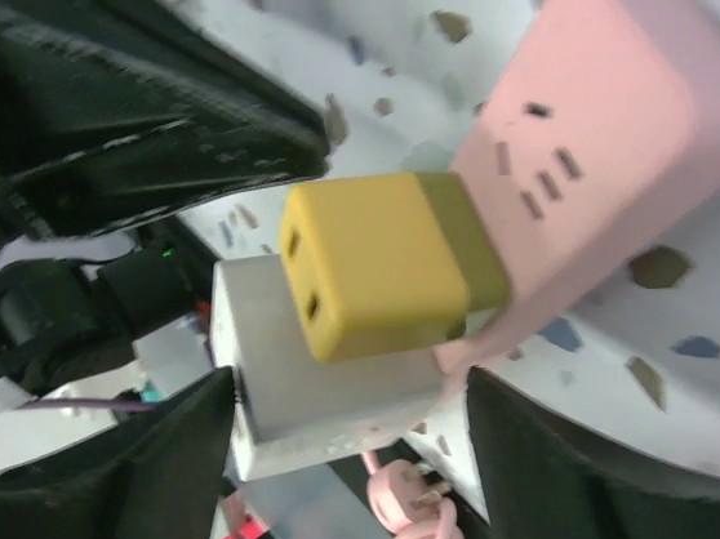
Query: Which is horizontally closer to the right edge of the image, the pink power strip or the yellow plug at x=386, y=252?
A: the pink power strip
B: the yellow plug
Result: A
Query: Should a stitched panorama frame go on the left or right edge to reveal more space on the side of the gripper opposite the pink power strip?
A: right
B: left
Result: B
Query: Ranked by vertical place in the image, with rank 1 nearest the top edge, which of the yellow plug or the pink power strip has the lower-numbered rank?
A: the yellow plug
B: the pink power strip
Result: B
